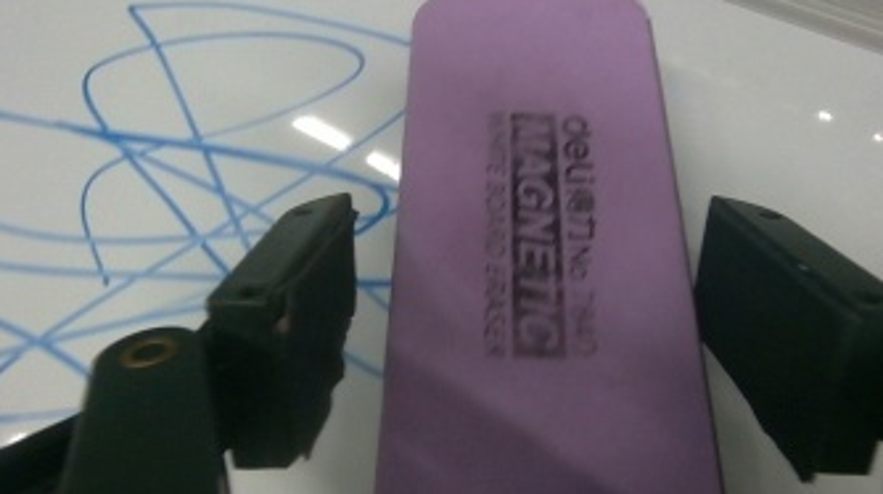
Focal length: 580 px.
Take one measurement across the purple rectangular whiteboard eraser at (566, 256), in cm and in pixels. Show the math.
Actual size ≈ 4.4 cm
Opposite edges: (397, 256), (686, 256)
Apparent size = 686 - 397 = 289 px
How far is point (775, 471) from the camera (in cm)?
10.8
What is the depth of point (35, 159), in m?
0.146
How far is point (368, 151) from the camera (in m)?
0.142
